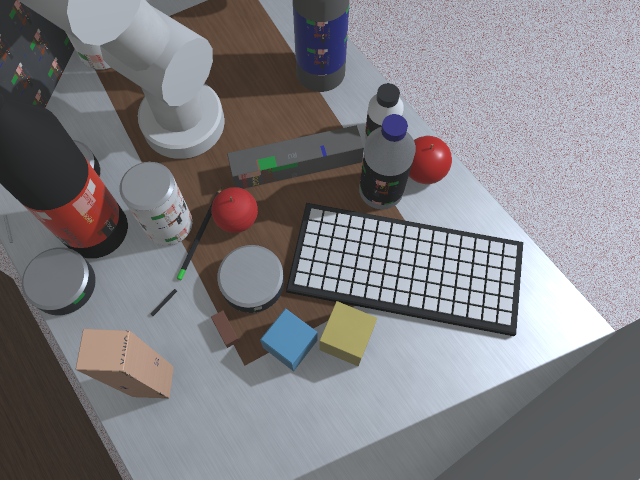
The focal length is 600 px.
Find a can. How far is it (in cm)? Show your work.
Position in the image: (58, 281)
Opposite edges: (35, 258), (82, 305)
Apparent span = sqrt((82 - 35)**2 + (305 - 258)**2) = 66 px
Actual span ~ 8.8 cm
Distance from the camera = focal length * actual span / apparent span = 600 * 8.8 / 66 = 80.0 cm
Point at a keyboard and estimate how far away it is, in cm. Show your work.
Position in the image: (408, 269)
Opposite edges: (295, 248), (519, 289)
Apparent span = sqrt((519 - 295)**2 + (289 - 248)**2) = 228 px
Actual span ~ 30.0 cm
Distance from the camera = focal length * actual span / apparent span = 600 * 30.0 / 228 = 78.9 cm
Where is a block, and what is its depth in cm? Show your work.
Position in the image: (225, 329)
Opposite edges: (217, 314), (233, 344)
Apparent span = sqrt((233 - 217)**2 + (344 - 314)**2) = 34 px
Actual span ~ 4.4 cm
Distance from the camera = focal length * actual span / apparent span = 600 * 4.4 / 34 = 77.6 cm
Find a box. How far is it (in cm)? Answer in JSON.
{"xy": [124, 363], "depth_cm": 57.5}
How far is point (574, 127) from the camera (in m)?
1.970
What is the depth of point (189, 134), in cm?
85.3
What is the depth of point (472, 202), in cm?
85.2
